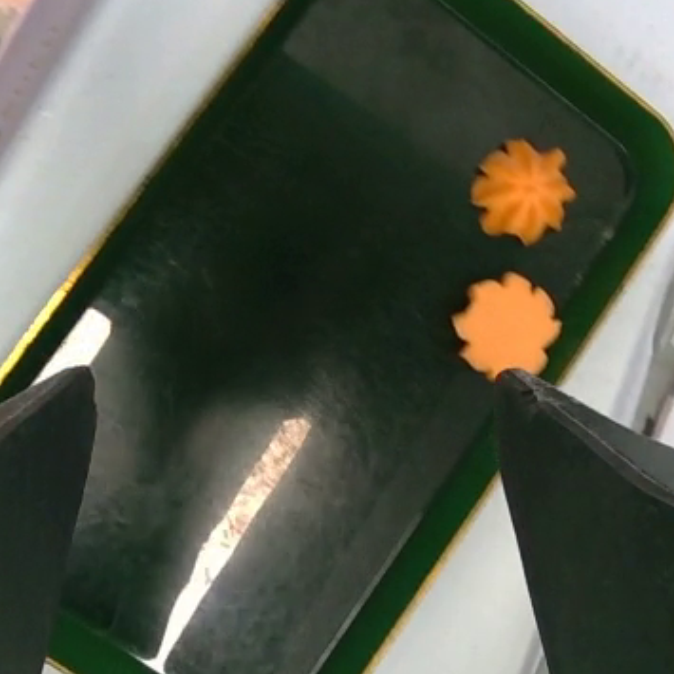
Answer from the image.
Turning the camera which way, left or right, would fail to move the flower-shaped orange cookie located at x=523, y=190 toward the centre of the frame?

Left.

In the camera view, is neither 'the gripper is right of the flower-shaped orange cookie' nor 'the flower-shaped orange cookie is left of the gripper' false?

No.

